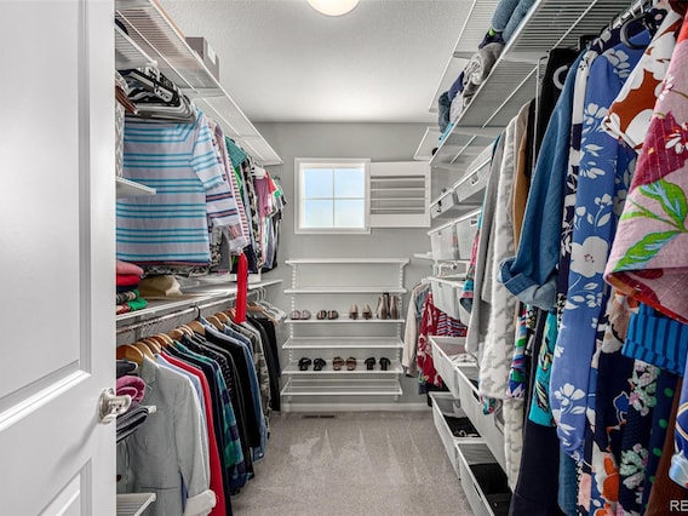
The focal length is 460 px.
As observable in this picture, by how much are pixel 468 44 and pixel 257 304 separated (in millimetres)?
2341

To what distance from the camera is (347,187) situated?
4.08 m

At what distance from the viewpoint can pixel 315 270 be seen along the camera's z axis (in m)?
4.05

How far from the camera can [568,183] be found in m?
0.80

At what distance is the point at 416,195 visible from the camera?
155 inches

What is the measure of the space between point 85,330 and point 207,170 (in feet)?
3.12

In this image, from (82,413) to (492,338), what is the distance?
2.93 feet

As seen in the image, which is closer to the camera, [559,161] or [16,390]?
[16,390]

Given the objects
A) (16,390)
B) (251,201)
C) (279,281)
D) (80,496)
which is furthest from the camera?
(279,281)

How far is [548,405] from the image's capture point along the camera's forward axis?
84cm

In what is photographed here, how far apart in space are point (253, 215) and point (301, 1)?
1.13m

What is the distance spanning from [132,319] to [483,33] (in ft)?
5.54

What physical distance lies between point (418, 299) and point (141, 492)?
240 cm

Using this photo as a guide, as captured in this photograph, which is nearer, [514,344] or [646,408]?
[646,408]

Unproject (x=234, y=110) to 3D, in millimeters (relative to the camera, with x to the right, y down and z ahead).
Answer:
(-568, -765, 2414)

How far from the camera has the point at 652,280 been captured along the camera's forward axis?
49cm

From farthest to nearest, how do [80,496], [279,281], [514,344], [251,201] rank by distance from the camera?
[279,281] > [251,201] > [514,344] > [80,496]

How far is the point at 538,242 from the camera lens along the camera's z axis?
0.89 m

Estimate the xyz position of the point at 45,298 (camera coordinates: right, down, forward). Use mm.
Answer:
(-433, 59, 685)

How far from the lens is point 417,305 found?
357 centimetres

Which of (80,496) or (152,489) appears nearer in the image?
(80,496)

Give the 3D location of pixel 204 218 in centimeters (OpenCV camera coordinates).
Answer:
(-51, -14, 169)

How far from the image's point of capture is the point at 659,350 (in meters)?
0.52
